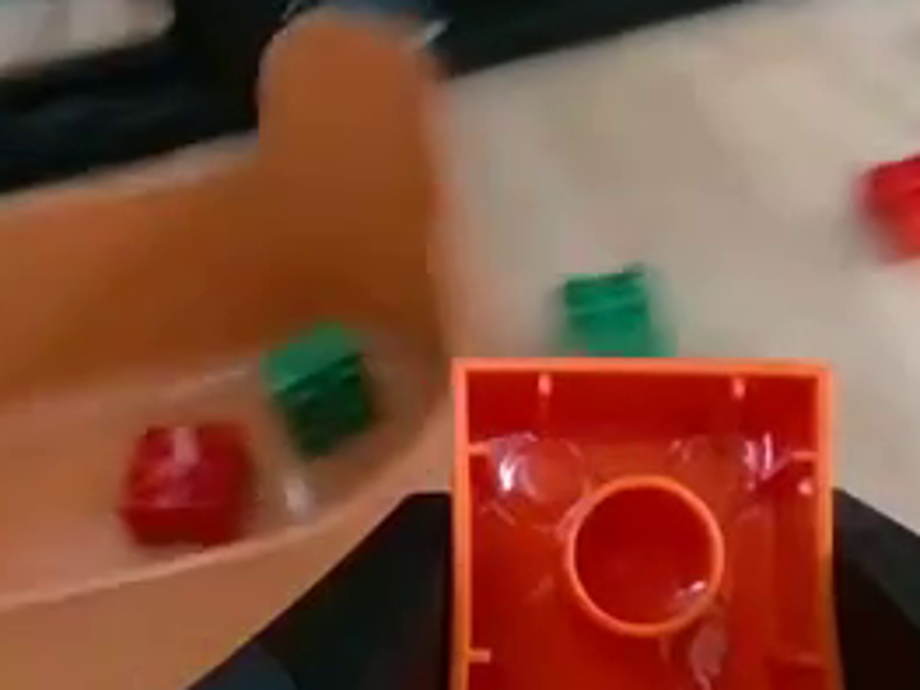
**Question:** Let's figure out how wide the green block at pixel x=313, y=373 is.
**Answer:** ~0.028 meters

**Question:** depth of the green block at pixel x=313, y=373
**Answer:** ~0.347 meters

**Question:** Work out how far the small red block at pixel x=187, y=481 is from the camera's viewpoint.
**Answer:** ~0.334 meters

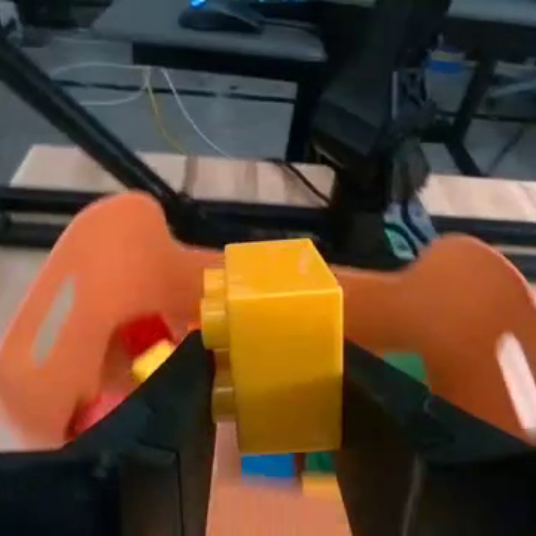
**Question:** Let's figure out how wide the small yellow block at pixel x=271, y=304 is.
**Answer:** ~0.024 meters

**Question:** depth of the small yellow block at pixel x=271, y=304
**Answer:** ~0.081 meters

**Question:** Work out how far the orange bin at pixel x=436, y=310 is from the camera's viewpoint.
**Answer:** ~0.330 meters

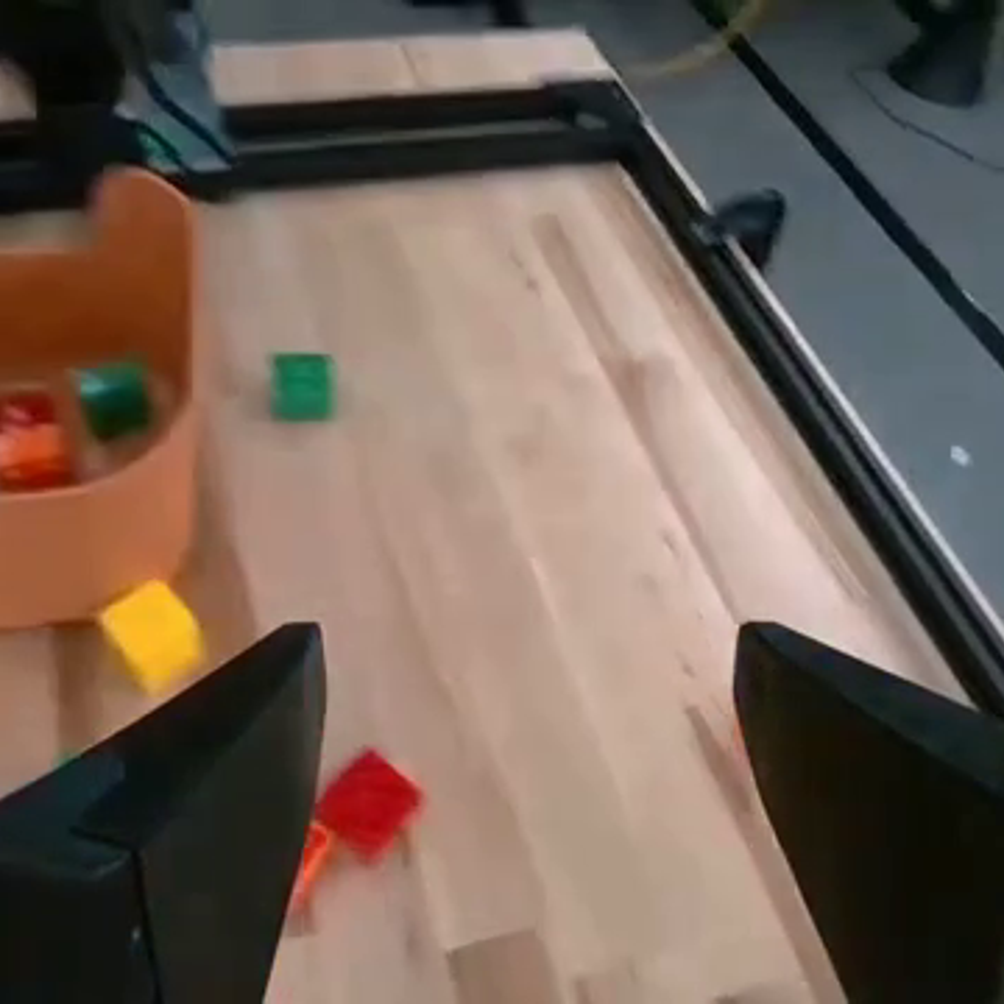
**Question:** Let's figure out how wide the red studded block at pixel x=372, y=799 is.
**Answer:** ~0.031 meters

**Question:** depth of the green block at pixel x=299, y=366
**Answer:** ~0.477 meters

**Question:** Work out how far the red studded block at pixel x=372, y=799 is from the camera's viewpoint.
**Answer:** ~0.354 meters

